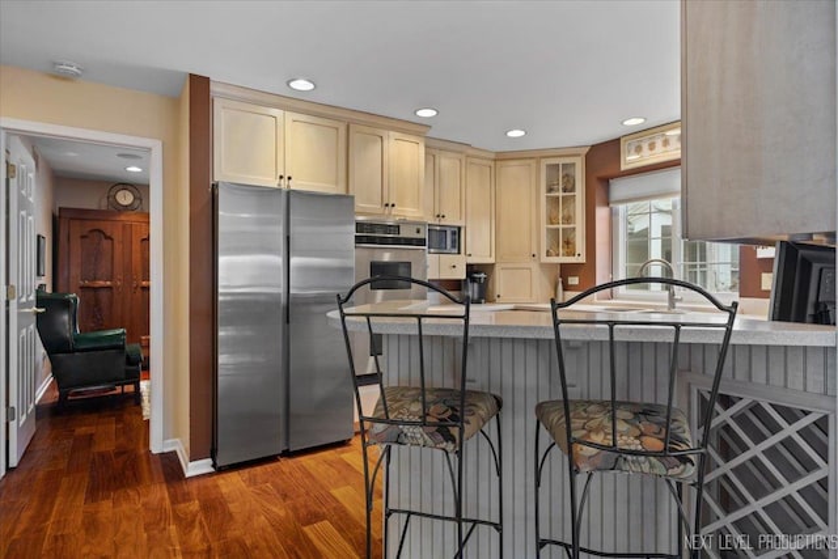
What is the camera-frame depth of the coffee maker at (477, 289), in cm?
476.0
